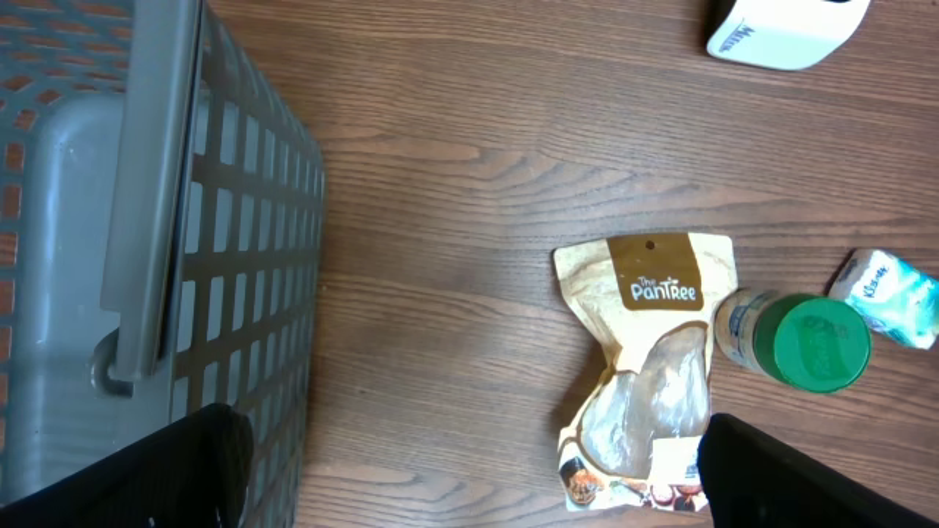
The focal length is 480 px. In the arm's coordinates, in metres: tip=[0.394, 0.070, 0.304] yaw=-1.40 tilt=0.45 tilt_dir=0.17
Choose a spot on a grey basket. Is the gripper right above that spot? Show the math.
Grey basket: at (165, 185)
Going straight down, the gripper lands at: (470, 301)
Error right in the picture: about -0.083 m
Error up in the picture: about 0.054 m
Picture right, in the arm's axes = (cos(yaw), sin(yaw)) = (cos(-1.40), sin(-1.40)) = (0.170, -0.985)
Picture up, in the arm's axes = (-sin(yaw), cos(yaw)) = (0.985, 0.170)
Move = error right * picture right + error up * picture up = -0.083 * (0.170, -0.985) + 0.054 * (0.985, 0.170) = (0.039, 0.091) m
Goal = tip + move = (0.394, 0.070) + (0.039, 0.091) = (0.433, 0.161) m
Distance to move = sqrt(0.039^2 + 0.091^2) = 0.099 m
Lined up (within 0.02 m)? 0.099 >= 0.02, so no
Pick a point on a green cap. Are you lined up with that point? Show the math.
Green cap: at (813, 335)
Going straight down, the gripper lands at: (470, 301)
Error right in the picture: about 0.233 m
Error up in the picture: about -0.014 m
Picture right, in the arm's axes = (cos(yaw), sin(yaw)) = (cos(-1.40), sin(-1.40)) = (0.170, -0.985)
Picture up, in the arm's axes = (-sin(yaw), cos(yaw)) = (0.985, 0.170)
Move = error right * picture right + error up * picture up = 0.233 * (0.170, -0.985) + (-0.014) * (0.985, 0.170) = (0.026, -0.232) m
Goal = tip + move = (0.394, 0.070) + (0.026, -0.232) = (0.420, -0.162) m
Distance to move = sqrt(0.026^2 + (-0.232)^2) = 0.233 m
Lined up (within 0.02 m)? 0.233 >= 0.02, so no
